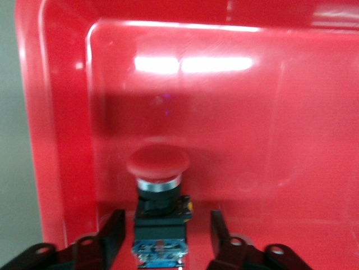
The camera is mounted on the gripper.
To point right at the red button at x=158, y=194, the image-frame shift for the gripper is up.
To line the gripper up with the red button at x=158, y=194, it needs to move 0.003 m left.
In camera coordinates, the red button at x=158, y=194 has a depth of 0.130 m.
